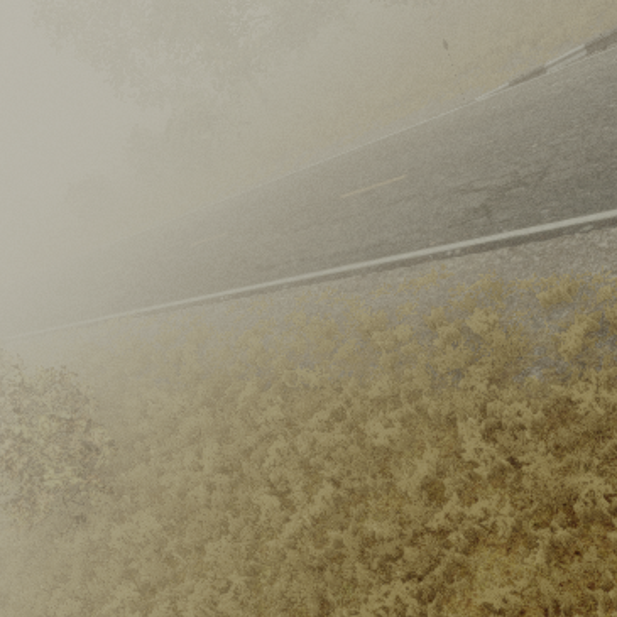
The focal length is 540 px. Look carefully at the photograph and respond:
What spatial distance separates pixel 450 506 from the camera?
7.05m

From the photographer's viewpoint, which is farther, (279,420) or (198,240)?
(198,240)

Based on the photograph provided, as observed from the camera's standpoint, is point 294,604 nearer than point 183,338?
Yes

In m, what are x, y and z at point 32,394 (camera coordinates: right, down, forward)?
(-7.25, 2.28, 13.50)

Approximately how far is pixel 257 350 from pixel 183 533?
4.67 m

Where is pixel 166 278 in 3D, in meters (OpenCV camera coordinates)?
(-5.48, -1.05, 20.74)

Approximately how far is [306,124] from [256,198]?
651cm

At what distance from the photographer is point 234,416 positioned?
11.1 meters

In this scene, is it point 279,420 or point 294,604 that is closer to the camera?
point 294,604

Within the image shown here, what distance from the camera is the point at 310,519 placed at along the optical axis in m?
8.22

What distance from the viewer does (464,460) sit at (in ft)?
26.3

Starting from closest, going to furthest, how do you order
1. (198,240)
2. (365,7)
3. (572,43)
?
1. (572,43)
2. (198,240)
3. (365,7)

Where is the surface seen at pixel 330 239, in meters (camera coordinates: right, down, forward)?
(0.54, -1.79, 15.61)

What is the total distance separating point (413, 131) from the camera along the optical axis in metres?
18.6

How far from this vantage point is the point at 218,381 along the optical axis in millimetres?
12767

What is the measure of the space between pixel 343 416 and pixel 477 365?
2.60 m

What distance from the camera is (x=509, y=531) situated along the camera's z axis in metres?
6.82

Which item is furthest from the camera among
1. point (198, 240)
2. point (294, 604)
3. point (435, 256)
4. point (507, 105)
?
point (198, 240)

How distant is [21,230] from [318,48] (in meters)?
34.9

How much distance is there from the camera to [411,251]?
12989mm

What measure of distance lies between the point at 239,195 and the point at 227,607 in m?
19.0

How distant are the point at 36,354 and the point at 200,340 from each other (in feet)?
39.3
